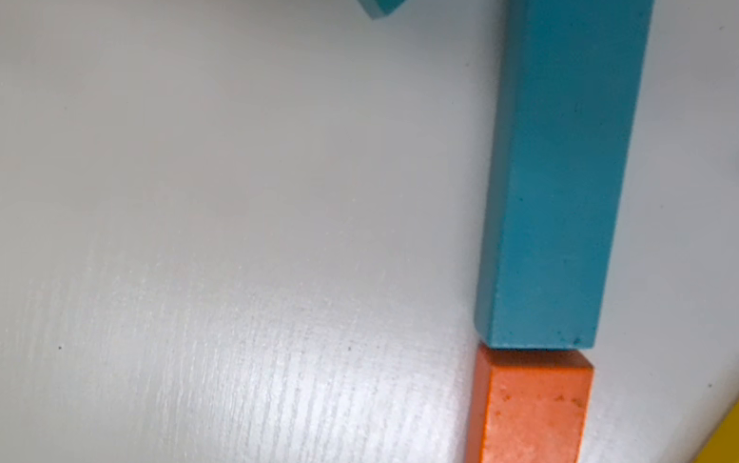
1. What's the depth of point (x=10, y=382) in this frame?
About 18.9cm.
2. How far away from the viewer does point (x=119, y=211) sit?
About 18.1cm.
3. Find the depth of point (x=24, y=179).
About 17.5cm.
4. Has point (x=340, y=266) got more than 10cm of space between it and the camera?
Yes.
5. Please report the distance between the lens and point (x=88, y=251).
About 18.2cm.
